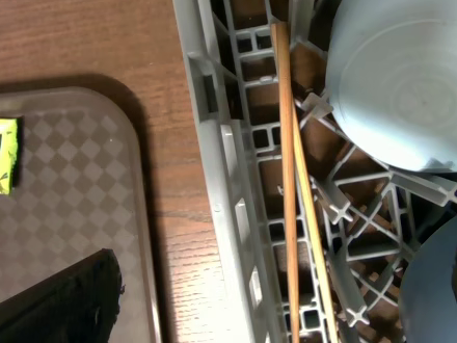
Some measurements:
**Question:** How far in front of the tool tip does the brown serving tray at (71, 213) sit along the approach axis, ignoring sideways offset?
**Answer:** 0.142 meters

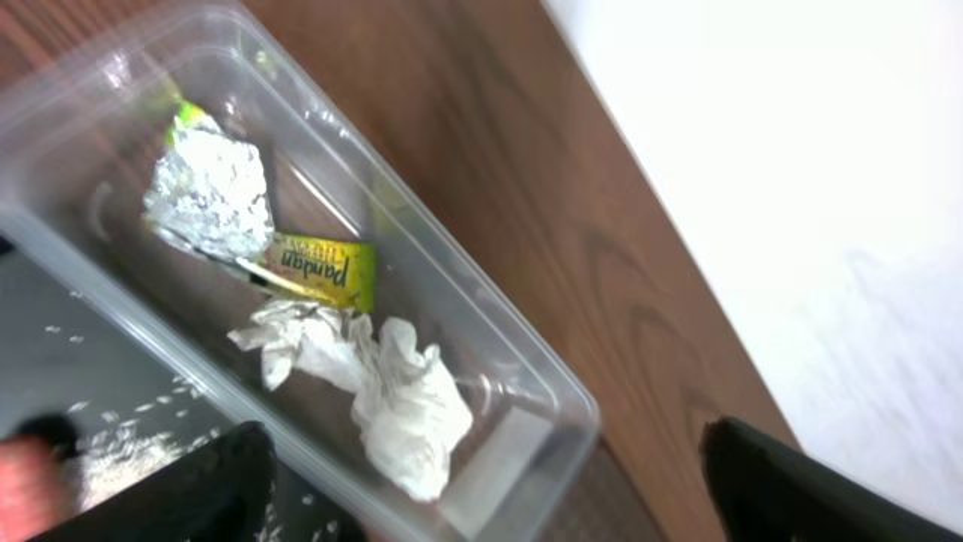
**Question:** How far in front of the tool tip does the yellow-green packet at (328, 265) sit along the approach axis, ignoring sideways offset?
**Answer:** 0.204 meters

